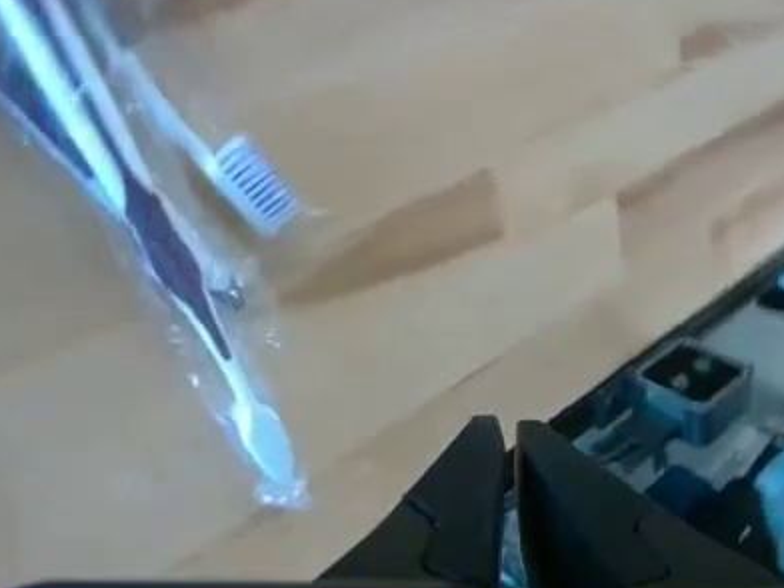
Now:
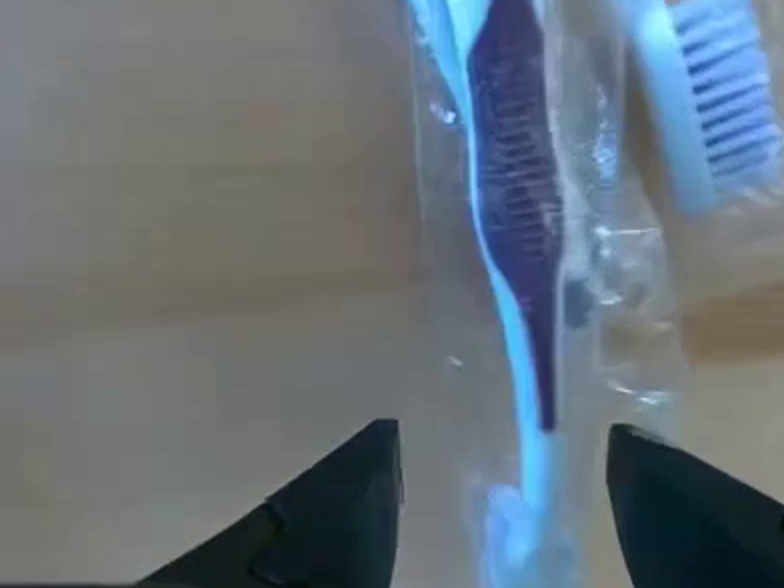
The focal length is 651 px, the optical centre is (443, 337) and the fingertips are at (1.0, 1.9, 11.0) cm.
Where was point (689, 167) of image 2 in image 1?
[254, 217]
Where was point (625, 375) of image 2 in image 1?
[259, 329]
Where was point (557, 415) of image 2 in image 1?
[230, 352]
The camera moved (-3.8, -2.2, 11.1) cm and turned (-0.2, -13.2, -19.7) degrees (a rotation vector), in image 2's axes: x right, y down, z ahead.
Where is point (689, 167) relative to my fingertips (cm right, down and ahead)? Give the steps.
Match in image 1: (254, 217)
Lens distortion: small
Corrected for the turn = (254, 217) rotated by (0.2, 13.2, 19.7) degrees = (456, 189)
Parallax in x = 456 - 689 = -233 px
Pixels from centre = 456 - 443 = 13 px
Depth = (focal length * move right - pixels from centre * move ahead) / parallax = (651 * (-3.8) - 13 * 11.1) / (-233) = (-2473.8 - 144.3) / (-233) = -2618.1 / (-233) = 11.2 cm
Right of the camera = (x - centre x) * depth / focal length = (689 - 443) * 11.2 / 651 = 4.2 cm
Down from the camera = (y - centre y) * depth / focal length = (167 - 337) * 11.2 / 651 = -2.9 cm
From the fingertips = (right, down, depth) - fingertips = (4.2, -2.9, 11.2) - (1.0, 1.9, 11.0) = (3.2, -4.8, 0.2) cm
Would the fingertips close on that exact spot? no
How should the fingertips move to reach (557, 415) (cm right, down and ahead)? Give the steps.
Match in image 1: (230, 352)
Lens distortion: small
Corrected for the turn = (230, 352) rotated by (0.2, 13.2, 19.7) degrees = (392, 305)
Parallax in x = 392 - 557 = -165 px
Pixels from centre = 392 - 443 = -51 px
Depth = (focal length * move right - pixels from centre * move ahead) / parallax = (651 * (-3.8) - (-51) * 11.1) / (-165) = (-2473.8 - (-566.1)) / (-165) = -1907.7 / (-165) = 11.6 cm
Right of the camera = (x - centre x) * depth / focal length = (557 - 443) * 11.6 / 651 = 2.0 cm
Down from the camera = (y - centre y) * depth / focal length = (415 - 337) * 11.6 / 651 = 1.4 cm
From the fingertips = (right, down, depth) - fingertips = (2.0, 1.4, 11.6) - (1.0, 1.9, 11.0) = (1.0, -0.5, 0.6) cm
Would the fingertips close on that exact spot? maybe
